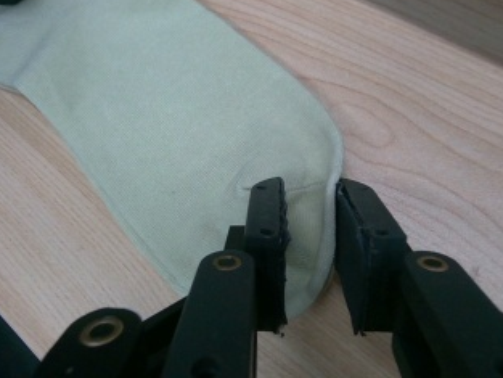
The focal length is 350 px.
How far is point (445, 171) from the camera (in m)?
0.11
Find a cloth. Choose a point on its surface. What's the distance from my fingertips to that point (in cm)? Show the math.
Where the fingertips would meet: pixel (306, 205), depth ~ 11.2 cm
Cloth: pixel (185, 119), depth ~ 11.9 cm
Ahead = object depth - fingertip depth = 11.9 - 11.2 = 0.7 cm
Right of the fingertips ~ -4.1 cm
Down from the fingertips ~ -2.9 cm
Straight-line distance = sqrt(ahead**2 + right**2 + down**2) = sqrt(0.7**2 + (-4.1)**2 + (-2.9)**2) = 5.1 cm
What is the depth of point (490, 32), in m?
0.12
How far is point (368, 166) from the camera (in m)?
0.12
